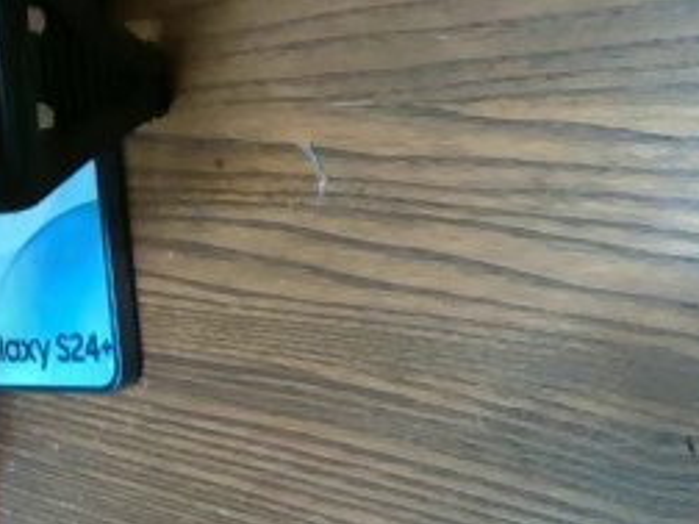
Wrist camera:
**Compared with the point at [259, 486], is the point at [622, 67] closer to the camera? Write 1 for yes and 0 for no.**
1

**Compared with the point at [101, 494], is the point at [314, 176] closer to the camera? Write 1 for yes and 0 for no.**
1

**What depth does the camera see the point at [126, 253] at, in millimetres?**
roughly 279 mm

